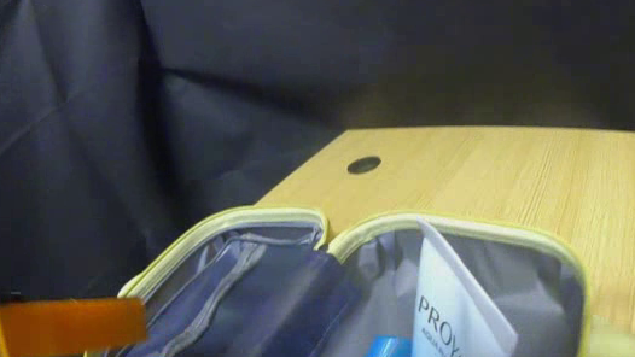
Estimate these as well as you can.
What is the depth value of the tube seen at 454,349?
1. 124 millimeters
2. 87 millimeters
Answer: 2
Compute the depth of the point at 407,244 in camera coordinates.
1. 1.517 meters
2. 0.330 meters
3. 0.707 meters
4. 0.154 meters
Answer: 2
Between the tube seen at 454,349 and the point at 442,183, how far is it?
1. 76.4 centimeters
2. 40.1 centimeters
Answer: 2
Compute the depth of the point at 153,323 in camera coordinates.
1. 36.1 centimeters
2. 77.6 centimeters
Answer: 1
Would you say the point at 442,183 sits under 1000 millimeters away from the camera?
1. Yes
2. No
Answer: 1
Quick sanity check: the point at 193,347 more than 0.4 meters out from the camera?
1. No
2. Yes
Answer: 1
